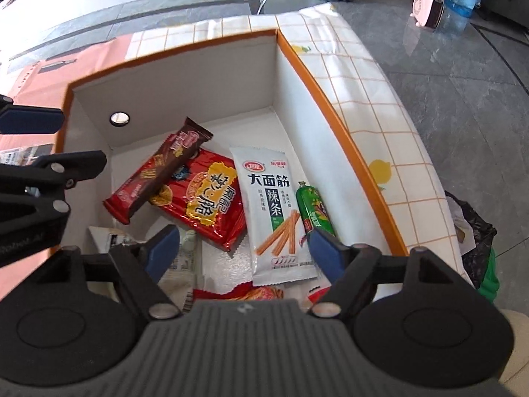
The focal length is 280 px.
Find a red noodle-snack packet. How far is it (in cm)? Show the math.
Position in the image: (203, 195)
Edges: (189, 225), (231, 159)
Span in the image = sqrt((231 - 189)^2 + (225 - 159)^2) = 78 px
Real span: about 7.6 cm
Depth = focal length * real span / span in the image = 280 * 7.6 / 78 = 27.3 cm
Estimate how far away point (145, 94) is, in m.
0.257
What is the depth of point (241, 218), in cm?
25.0
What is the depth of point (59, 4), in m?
1.201
